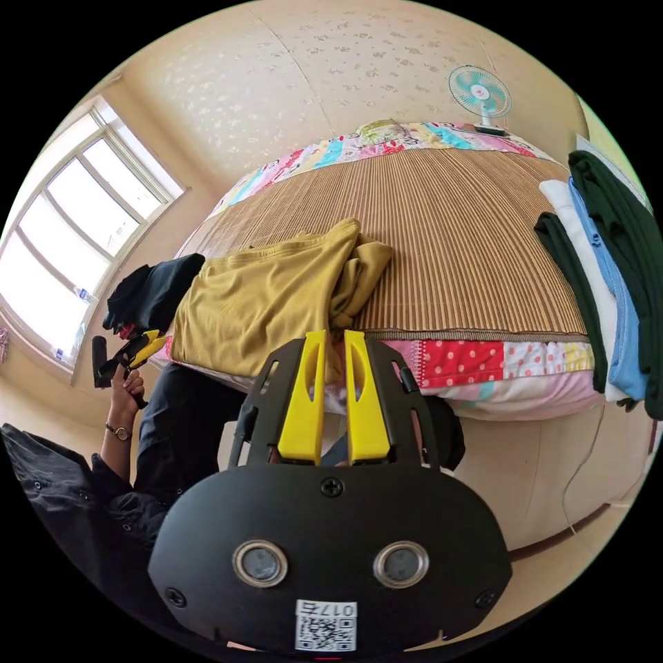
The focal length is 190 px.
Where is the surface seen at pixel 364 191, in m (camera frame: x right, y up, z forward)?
(0.107, 0.455, 0.495)

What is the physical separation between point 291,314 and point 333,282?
79mm

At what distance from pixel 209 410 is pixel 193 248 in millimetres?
923

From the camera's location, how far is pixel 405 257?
0.327m

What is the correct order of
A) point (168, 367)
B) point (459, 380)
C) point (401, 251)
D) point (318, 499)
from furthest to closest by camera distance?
point (168, 367), point (401, 251), point (459, 380), point (318, 499)

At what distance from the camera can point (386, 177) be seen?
502mm

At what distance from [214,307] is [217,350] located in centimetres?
10.1

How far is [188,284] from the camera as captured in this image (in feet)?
1.950

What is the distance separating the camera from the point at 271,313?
0.308 meters

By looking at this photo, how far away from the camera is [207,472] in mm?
406

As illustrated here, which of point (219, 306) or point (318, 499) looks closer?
point (318, 499)

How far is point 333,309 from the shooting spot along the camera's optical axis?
10.74 inches

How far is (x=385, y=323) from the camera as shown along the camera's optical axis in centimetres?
28.1

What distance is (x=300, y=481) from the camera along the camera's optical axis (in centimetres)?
4.5

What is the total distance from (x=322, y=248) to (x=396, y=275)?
15.3 cm

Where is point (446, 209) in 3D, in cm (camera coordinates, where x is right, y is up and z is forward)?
(27.4, 30.2, 34.7)

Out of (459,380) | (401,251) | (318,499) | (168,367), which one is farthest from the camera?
(168,367)

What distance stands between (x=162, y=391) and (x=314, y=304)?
0.550m

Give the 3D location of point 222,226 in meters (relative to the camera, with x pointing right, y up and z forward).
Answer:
(-0.566, 0.582, 0.815)

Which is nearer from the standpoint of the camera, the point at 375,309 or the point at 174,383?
the point at 375,309

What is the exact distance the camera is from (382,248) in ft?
1.015

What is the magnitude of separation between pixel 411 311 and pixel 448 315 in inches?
2.24

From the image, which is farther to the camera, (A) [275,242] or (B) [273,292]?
(A) [275,242]
